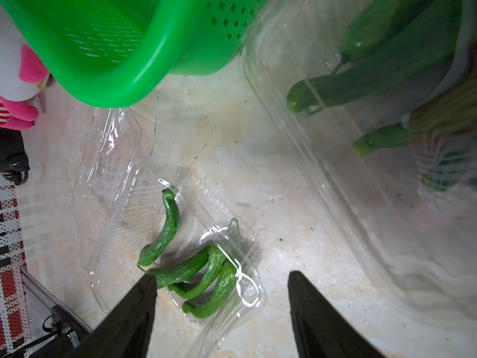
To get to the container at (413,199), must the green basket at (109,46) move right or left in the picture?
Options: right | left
right

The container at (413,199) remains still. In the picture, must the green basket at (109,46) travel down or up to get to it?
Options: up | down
down

